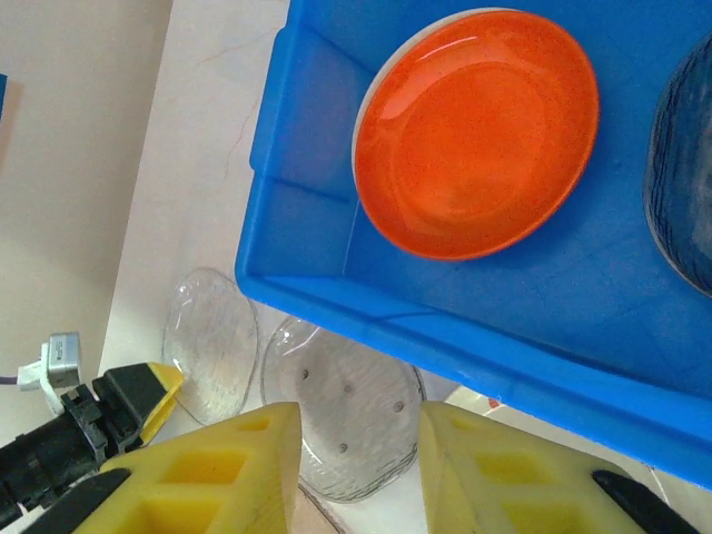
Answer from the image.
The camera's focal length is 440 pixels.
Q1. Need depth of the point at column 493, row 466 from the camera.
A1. 0.071 m

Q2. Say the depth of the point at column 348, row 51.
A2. 0.294 m

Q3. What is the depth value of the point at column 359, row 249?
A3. 0.333 m

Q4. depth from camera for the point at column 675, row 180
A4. 0.203 m

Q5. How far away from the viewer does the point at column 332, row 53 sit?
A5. 0.284 m

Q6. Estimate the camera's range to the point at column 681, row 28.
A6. 0.222 m

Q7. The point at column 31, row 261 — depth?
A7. 0.551 m

